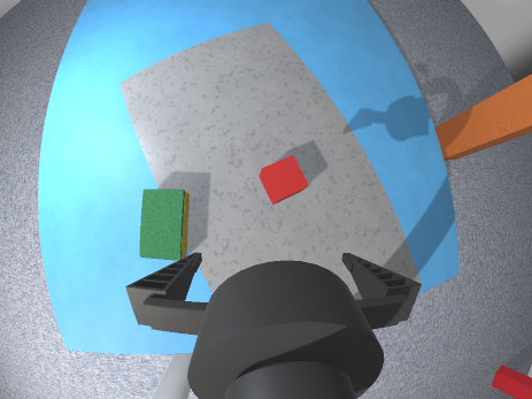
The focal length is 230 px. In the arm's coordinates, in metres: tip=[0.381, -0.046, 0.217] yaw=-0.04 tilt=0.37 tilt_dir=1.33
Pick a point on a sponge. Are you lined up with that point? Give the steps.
Sponge: at (164, 224)
Where the gripper would land: (254, 243)
Error right in the picture ≈ -0.134 m
Error up in the picture ≈ 0.027 m
Picture right, in the arm's axes = (cos(yaw), sin(yaw)) = (cos(-0.04), sin(-0.04)) = (0.999, -0.040)
Picture up, in the arm's axes = (-sin(yaw), cos(yaw)) = (0.040, 0.999)
Move = error right × picture right + error up × picture up = -0.134 × (0.999, -0.040) + 0.027 × (0.040, 0.999) = (-0.133, 0.032) m
Target = tip + move = (0.381, -0.046) + (-0.133, 0.032) = (0.248, -0.014) m
Distance to move = √((-0.133)² + 0.032²) = 0.137 m
Lined up (within 0.02 m)? 0.137 ≥ 0.02, so no
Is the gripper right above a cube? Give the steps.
Cube: at (283, 179)
Where the gripper would land: (254, 243)
Error right in the picture ≈ 0.037 m
Error up in the picture ≈ 0.092 m
Picture right, in the arm's axes = (cos(yaw), sin(yaw)) = (cos(-0.04), sin(-0.04)) = (0.999, -0.040)
Picture up, in the arm's axes = (-sin(yaw), cos(yaw)) = (0.040, 0.999)
Move = error right × picture right + error up × picture up = 0.037 × (0.999, -0.040) + 0.092 × (0.040, 0.999) = (0.041, 0.090) m
Target = tip + move = (0.381, -0.046) + (0.041, 0.090) = (0.422, 0.044) m
Distance to move = √(0.041² + 0.090²) = 0.099 m
Lined up (within 0.02 m)? 0.099 ≥ 0.02, so no
